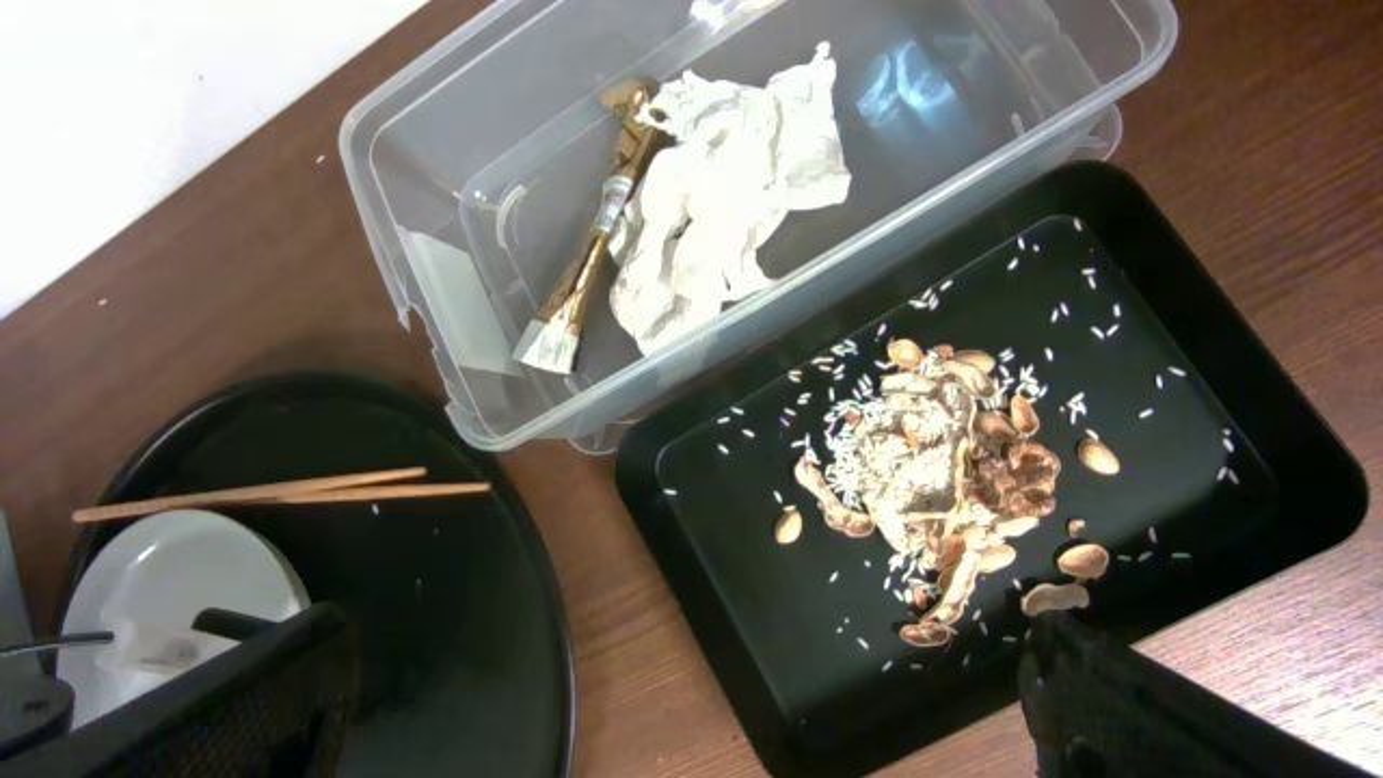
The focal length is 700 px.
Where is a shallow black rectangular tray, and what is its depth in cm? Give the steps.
Position in the image: (1237, 495)
Opposite edges: (690, 622), (1249, 329)
Apparent span = sqrt((1249 - 690)**2 + (622 - 329)**2) = 631 px
Physical span ~ 27.7 cm
Depth = focal length * physical span / apparent span = 700 * 27.7 / 631 = 30.7 cm
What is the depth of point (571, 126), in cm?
41.2
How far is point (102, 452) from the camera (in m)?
0.484
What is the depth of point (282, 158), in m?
0.478
